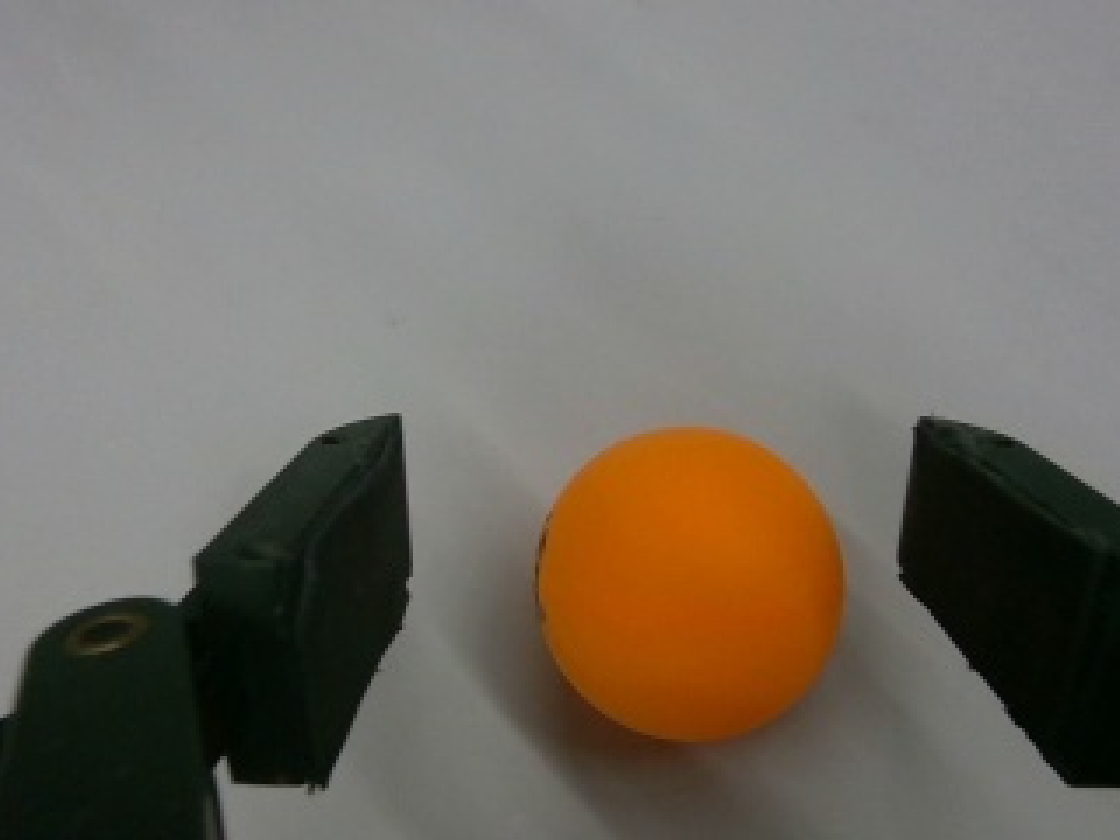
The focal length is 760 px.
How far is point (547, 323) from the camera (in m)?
0.138
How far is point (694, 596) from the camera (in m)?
0.083
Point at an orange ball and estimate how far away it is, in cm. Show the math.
Location: (691, 554)
Opposite edges: (672, 736), (710, 430)
Apparent size = sqrt((710 - 672)^2 + (736 - 430)^2) = 308 px
Physical size ≈ 3.7 cm
Depth = focal length * physical size / apparent size = 760 * 3.7 / 308 = 9.1 cm
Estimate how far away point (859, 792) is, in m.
0.110
